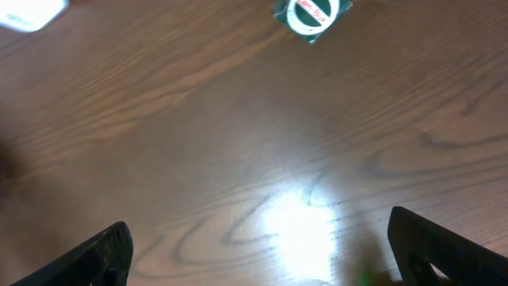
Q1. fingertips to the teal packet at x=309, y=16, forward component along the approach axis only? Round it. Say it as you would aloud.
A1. ten inches

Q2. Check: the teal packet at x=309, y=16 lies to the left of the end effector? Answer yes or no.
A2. no

